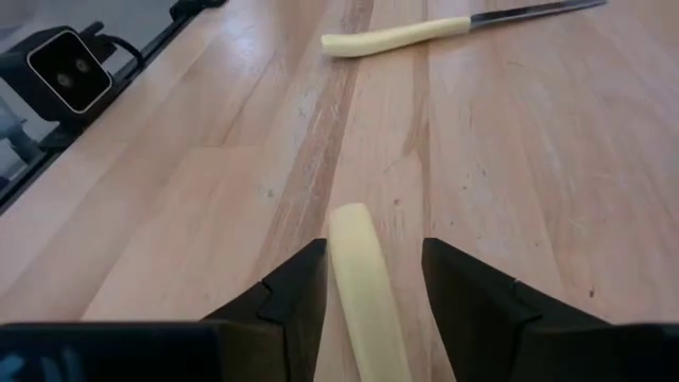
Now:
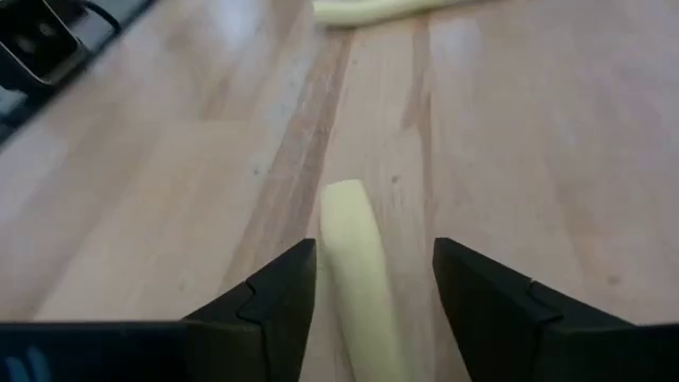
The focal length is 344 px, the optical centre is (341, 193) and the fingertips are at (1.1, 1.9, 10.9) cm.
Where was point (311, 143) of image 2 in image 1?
[320, 169]
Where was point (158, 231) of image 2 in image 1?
[185, 245]
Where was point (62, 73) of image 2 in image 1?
[92, 103]
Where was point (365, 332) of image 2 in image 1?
[370, 341]
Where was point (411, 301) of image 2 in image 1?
[412, 312]
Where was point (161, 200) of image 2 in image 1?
[186, 217]
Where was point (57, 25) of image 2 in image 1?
[92, 62]
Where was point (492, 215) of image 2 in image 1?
[485, 235]
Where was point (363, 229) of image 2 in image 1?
[367, 248]
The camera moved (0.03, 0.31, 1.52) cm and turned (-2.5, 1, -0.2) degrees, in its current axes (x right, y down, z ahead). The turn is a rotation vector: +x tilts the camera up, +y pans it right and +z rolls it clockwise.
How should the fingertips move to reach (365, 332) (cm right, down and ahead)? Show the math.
In image 1: (370, 341)
Lens distortion: small, but the parallax is too slight for a reliable depth
Depth by eye ≈ 9.9 cm
Right of the camera = (x − centre x) × depth ÷ focal length = (365 − 341) × 9.9 ÷ 344 = 0.7 cm
Down from the camera = (y − centre y) × depth ÷ focal length = (332 − 193) × 9.9 ÷ 344 = 4.0 cm
From the fingertips = (right, down, depth) − fingertips = (0.7, 4.0, 9.9) − (1.1, 1.9, 10.9) = (-0.4, 2.1, -1.0) cm
Between the fingers? maybe
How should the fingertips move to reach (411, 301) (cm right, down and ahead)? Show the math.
In image 1: (412, 312)
Lens distortion: small
Corrected for the turn = (412, 312) rotated by (2.5, -1, 0.2) degrees = (404, 295)
Disparity in x = 404 − 411 = -7 px, too small to triangulate
Depth by eye ≈ 11.1 cm
Right of the camera = (x − centre x) × depth ÷ focal length = (411 − 341) × 11.1 ÷ 344 = 2.3 cm
Down from the camera = (y − centre y) × depth ÷ focal length = (301 − 193) × 11.1 ÷ 344 = 3.5 cm
From the fingertips = (right, down, depth) − fingertips = (2.3, 3.5, 11.1) − (1.1, 1.9, 10.9) = (1.2, 1.6, 0.2) cm
Between the fingers? maybe
